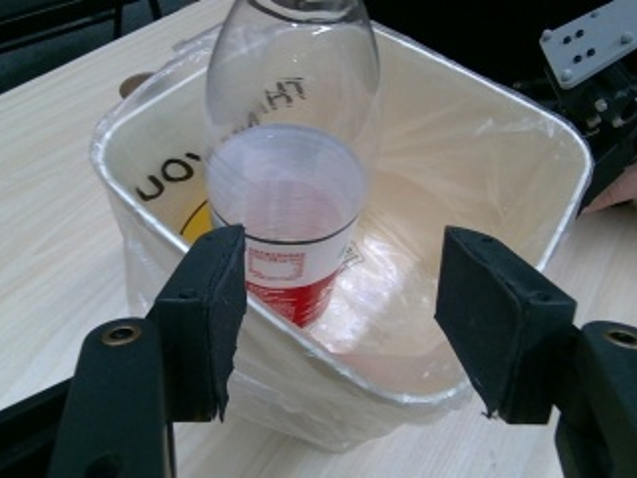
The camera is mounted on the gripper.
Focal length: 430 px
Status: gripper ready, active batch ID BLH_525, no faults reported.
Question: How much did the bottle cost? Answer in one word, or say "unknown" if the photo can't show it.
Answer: Unknown

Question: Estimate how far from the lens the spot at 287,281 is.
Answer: about 18 cm

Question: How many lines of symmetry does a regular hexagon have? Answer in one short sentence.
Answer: A regular hexagon has six lines of symmetry.

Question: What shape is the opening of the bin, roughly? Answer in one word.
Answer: Rectangular

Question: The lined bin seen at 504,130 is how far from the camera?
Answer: about 21 cm

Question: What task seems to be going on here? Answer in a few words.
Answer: Putting a bottle in a bin

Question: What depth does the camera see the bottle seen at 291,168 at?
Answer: about 13 cm

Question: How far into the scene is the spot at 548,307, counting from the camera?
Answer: about 7 cm

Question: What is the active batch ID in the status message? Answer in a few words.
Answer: It is BLH_525

